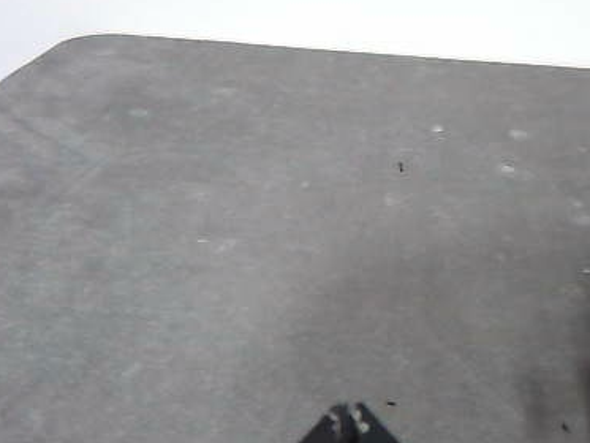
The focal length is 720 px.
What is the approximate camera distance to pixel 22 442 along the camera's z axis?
0.916ft

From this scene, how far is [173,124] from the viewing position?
56.8 cm

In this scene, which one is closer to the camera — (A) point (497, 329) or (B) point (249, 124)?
(A) point (497, 329)

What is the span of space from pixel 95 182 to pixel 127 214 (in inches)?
1.95

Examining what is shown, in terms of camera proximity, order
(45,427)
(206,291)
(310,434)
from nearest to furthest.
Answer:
1. (310,434)
2. (45,427)
3. (206,291)

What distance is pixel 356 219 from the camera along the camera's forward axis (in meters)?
0.441

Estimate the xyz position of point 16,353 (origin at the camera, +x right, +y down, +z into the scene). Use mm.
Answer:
(-123, 59, 326)

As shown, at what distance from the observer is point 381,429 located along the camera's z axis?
0.385ft

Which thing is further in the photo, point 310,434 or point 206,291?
point 206,291

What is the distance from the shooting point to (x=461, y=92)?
65.2 cm

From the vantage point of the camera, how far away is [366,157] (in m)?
0.522

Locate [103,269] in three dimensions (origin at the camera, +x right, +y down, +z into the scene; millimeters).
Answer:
(-101, 26, 388)

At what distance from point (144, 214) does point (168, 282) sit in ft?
0.253

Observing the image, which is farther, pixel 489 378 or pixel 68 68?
pixel 68 68

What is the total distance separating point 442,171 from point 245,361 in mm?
241

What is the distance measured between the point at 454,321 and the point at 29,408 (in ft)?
0.644

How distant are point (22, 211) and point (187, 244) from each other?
4.16 inches

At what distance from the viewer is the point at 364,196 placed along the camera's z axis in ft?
1.531

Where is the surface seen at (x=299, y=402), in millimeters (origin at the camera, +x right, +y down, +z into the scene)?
(2, 77, 299)

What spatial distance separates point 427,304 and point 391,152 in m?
0.190

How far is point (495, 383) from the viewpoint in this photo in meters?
0.311

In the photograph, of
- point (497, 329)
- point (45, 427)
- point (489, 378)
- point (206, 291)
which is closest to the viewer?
point (45, 427)

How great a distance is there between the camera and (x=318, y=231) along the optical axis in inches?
16.78
